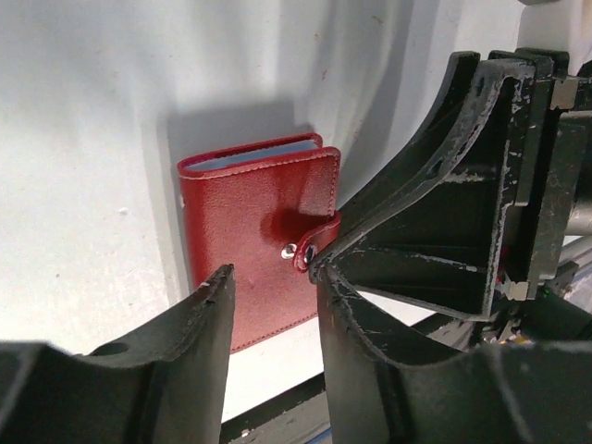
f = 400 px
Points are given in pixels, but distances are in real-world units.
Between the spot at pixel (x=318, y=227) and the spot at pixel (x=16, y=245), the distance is 12.9 cm.
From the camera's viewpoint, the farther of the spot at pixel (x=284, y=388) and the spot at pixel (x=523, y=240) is the spot at pixel (x=284, y=388).
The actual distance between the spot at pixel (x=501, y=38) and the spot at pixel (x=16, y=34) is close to 26.0 cm.
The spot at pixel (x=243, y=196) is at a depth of 17.2 cm.
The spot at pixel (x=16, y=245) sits 14.4 cm from the camera.
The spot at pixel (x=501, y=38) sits 25.2 cm from the camera.
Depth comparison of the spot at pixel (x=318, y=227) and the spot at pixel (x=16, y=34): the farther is the spot at pixel (x=318, y=227).
